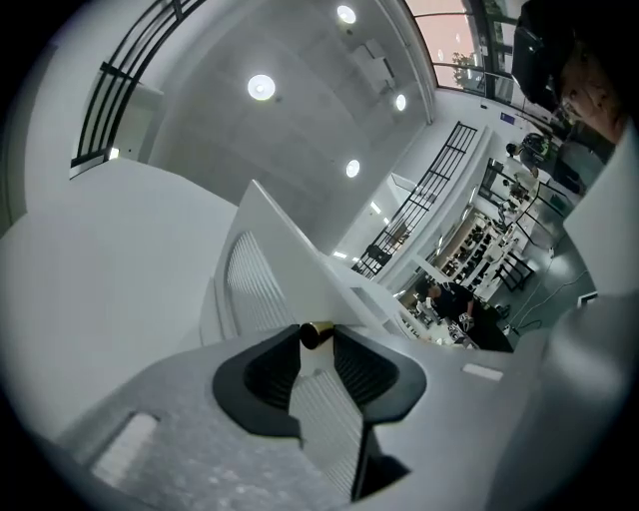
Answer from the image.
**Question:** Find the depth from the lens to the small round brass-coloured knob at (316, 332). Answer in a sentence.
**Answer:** The small round brass-coloured knob at (316, 332) has a depth from the camera of 10.2 cm.

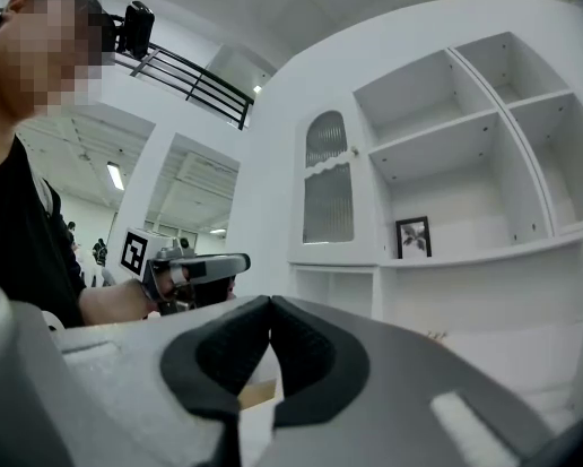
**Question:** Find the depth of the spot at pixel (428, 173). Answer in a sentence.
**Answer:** The spot at pixel (428, 173) has a depth from the camera of 51.8 cm.

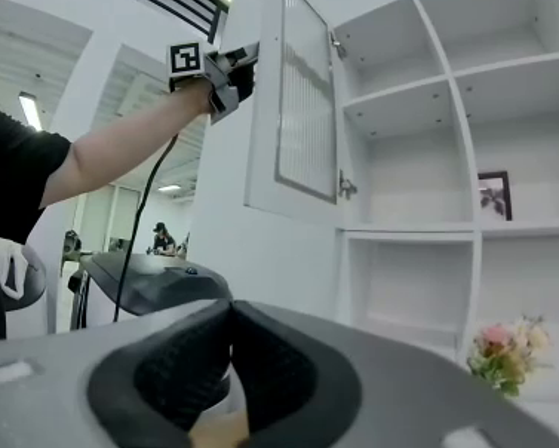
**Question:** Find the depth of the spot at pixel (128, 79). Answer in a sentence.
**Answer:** The spot at pixel (128, 79) has a depth from the camera of 156.3 cm.

